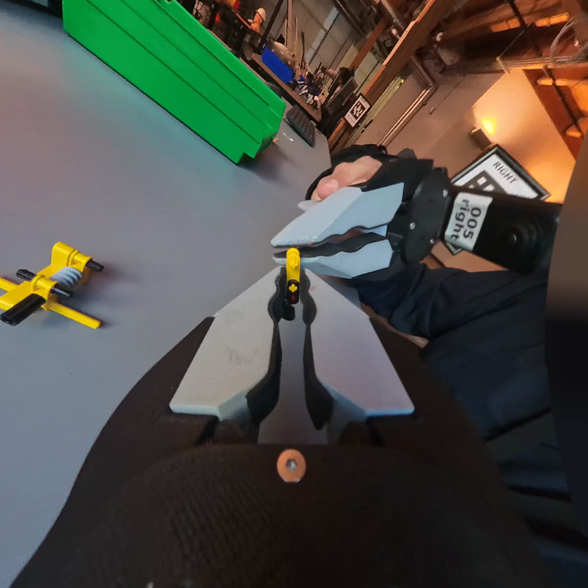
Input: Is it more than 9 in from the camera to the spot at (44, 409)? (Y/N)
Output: N
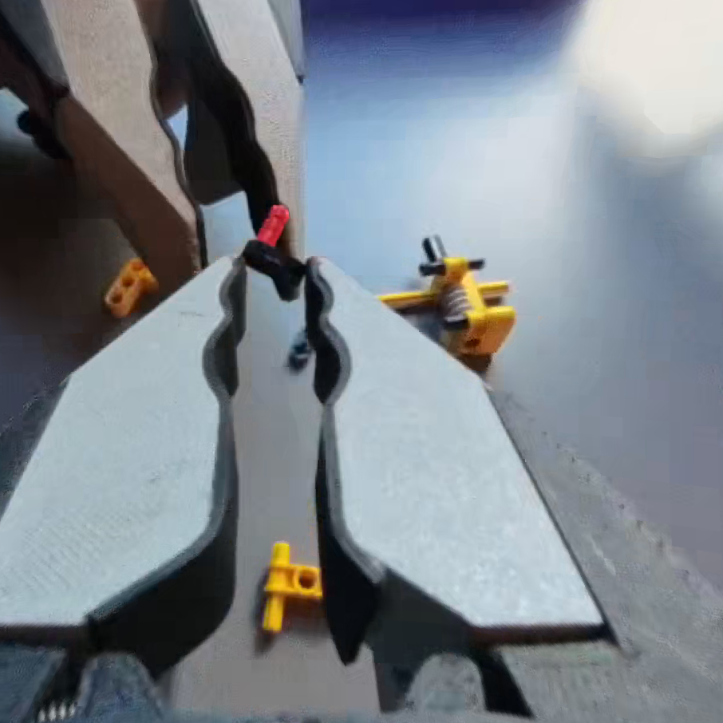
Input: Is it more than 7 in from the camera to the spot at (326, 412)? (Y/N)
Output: N
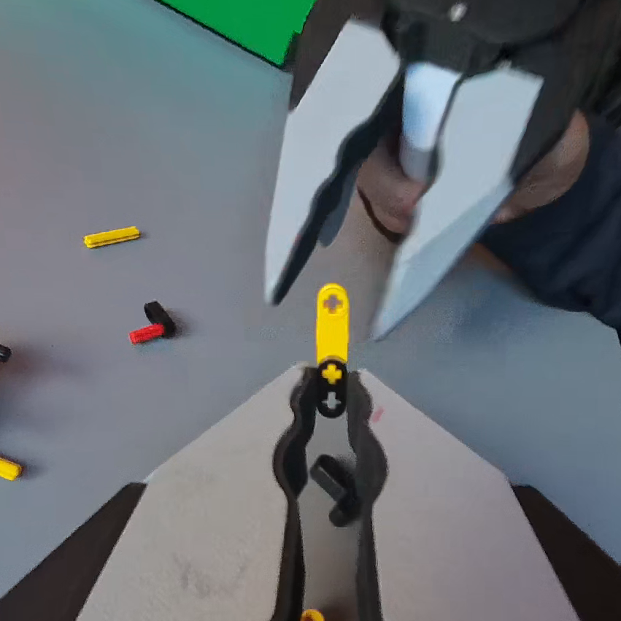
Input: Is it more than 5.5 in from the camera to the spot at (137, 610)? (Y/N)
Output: N
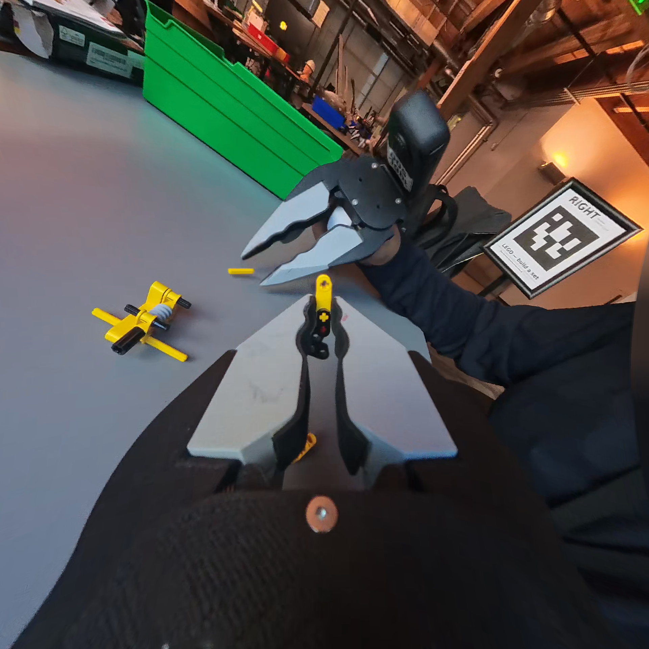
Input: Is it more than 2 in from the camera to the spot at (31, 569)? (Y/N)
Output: Y
